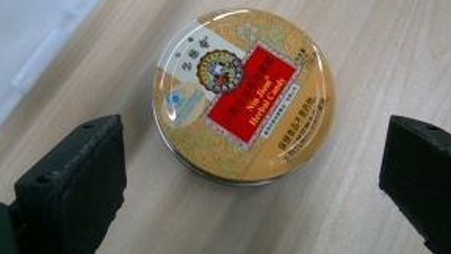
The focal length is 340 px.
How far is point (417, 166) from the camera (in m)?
0.083
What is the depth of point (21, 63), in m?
0.096
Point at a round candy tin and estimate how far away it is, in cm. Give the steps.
Pixel: (243, 94)
Edges: (154, 97), (334, 97)
Size in pixels = 334 - 154 = 180 px
Real size ≈ 6.9 cm
Depth = focal length × real size / size in pixels = 340 × 6.9 / 180 = 13.0 cm
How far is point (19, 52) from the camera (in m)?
0.096
